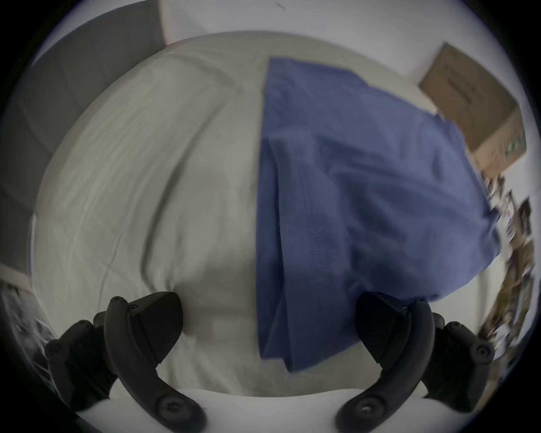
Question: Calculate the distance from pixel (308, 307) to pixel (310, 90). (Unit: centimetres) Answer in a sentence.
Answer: As the crow flies, pixel (308, 307) to pixel (310, 90) is 20 cm.

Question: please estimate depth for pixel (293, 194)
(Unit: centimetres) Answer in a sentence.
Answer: Seen from the camera, pixel (293, 194) lies at a depth of 9 cm.

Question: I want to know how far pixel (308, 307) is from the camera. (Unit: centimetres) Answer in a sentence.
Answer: The depth of pixel (308, 307) is 7 cm.

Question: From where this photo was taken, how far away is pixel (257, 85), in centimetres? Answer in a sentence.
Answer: The estimated depth of pixel (257, 85) from the camera is 14 cm.

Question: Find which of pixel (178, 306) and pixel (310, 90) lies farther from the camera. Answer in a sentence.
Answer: As for pixel (178, 306) and pixel (310, 90), the farther away is pixel (310, 90).

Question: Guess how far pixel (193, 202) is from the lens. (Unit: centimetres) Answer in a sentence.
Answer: Seen from the camera, pixel (193, 202) lies at a depth of 9 cm.

